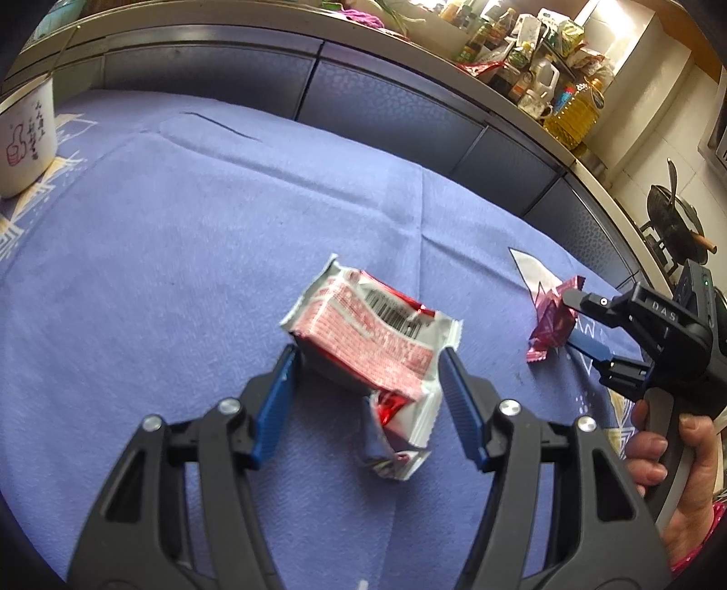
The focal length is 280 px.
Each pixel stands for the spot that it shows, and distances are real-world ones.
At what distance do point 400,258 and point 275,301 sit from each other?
9.0cm

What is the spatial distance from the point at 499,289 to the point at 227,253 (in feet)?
0.664

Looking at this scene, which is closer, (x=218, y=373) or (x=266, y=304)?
(x=218, y=373)

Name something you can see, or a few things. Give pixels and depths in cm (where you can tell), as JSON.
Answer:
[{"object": "blue cloth", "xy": [204, 227], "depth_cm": 14.1}, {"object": "dark padded backrest", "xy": [387, 100], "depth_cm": 42.2}, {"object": "crumpled red-and-white wrapper", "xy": [377, 344], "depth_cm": 12.2}, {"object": "white mug", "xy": [27, 145]}]

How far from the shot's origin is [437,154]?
0.556m

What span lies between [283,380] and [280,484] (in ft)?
0.155

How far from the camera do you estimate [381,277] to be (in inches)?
6.72

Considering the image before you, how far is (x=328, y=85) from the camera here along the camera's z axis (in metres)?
0.374

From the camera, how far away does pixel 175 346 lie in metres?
0.102

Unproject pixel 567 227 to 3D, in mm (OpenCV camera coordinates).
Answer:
(602, -184, 673)

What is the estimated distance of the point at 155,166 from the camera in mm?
150

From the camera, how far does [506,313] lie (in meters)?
0.203

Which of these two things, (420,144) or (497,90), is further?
(497,90)

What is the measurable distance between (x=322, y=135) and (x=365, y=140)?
267 millimetres

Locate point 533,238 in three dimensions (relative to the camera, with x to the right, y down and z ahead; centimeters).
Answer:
(20.5, -6.1, 29.9)

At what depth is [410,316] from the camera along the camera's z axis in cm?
13.8

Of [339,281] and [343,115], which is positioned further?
[343,115]

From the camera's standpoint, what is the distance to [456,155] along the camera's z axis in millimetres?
569
